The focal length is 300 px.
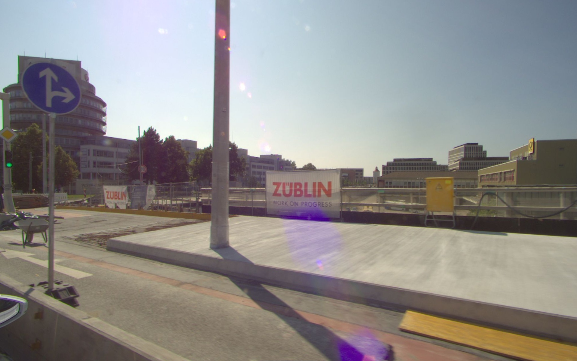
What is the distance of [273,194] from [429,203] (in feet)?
19.6

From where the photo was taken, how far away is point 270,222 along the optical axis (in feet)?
33.4

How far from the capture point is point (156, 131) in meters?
67.7

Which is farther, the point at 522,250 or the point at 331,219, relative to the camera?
the point at 331,219

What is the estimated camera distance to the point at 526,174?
2807 inches

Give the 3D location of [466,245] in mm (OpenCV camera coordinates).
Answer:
(3776, 1219, 6285)

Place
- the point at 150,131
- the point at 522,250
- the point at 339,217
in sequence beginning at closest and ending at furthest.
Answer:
the point at 522,250
the point at 339,217
the point at 150,131

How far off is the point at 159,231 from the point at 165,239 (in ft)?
4.30

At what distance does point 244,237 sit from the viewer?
7.53 metres

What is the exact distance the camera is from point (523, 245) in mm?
6268

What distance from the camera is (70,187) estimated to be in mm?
61065

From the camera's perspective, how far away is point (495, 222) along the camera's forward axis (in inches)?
325

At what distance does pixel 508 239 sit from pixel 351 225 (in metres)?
3.93

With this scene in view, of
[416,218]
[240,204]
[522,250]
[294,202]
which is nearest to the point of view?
[522,250]

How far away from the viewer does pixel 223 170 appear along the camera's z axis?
6.58 metres

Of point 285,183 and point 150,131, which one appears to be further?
point 150,131

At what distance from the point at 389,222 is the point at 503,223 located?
3078mm

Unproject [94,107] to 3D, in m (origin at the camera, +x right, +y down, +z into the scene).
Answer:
(-2.50, -0.97, 3.79)

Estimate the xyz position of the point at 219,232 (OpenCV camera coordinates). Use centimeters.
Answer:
(-152, 97, 641)

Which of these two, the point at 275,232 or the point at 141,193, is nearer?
the point at 275,232

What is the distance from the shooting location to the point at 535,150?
7155 centimetres

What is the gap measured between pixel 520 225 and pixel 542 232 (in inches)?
19.3

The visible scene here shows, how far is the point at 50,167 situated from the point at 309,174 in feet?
166
